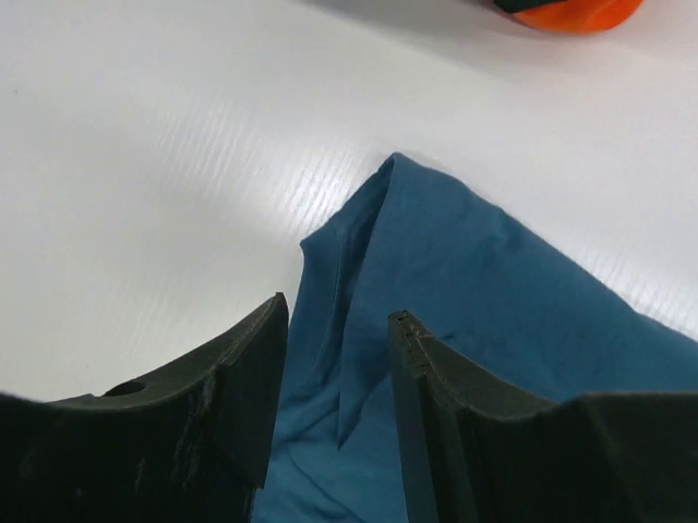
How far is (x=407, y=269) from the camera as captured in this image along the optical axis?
8.28 inches

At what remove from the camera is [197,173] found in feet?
0.811

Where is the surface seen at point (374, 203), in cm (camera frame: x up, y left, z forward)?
(3.4, -1.2, 23.0)

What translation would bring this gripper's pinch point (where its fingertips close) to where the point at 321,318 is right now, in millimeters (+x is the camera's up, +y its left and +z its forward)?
(-9, 10, 75)

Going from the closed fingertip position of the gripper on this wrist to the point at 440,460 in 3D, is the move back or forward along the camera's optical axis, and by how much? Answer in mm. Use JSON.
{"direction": "back", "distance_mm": 86}

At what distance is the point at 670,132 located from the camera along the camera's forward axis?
0.715 ft

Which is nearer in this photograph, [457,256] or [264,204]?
[457,256]

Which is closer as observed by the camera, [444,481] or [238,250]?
[444,481]

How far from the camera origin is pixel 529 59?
22.5cm

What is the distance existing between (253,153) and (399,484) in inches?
7.83

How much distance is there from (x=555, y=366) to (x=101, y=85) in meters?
0.301

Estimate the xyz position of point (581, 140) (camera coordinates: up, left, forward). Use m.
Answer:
(0.067, -0.121, 0.223)

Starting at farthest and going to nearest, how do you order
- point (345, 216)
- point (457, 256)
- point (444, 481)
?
point (345, 216) → point (457, 256) → point (444, 481)

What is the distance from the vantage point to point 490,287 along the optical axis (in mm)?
210

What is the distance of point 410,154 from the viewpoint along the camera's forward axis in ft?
0.765

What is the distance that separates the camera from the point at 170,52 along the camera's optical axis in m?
0.247

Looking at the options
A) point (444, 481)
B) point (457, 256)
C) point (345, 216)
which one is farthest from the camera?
point (345, 216)

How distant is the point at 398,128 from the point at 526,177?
0.241ft

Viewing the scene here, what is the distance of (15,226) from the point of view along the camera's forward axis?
10.27 inches

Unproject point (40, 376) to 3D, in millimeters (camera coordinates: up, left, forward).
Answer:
(-68, 193, 261)

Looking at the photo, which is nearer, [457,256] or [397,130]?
[457,256]

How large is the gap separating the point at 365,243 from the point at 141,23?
0.612 ft

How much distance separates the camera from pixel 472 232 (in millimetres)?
206

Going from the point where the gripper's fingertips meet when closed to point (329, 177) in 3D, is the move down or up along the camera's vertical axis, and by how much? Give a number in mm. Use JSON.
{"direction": "up", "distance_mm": 69}

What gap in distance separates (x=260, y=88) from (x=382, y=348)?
6.30 inches

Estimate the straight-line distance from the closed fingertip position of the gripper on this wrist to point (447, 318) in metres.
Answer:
0.086

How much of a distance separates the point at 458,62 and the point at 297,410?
0.682ft
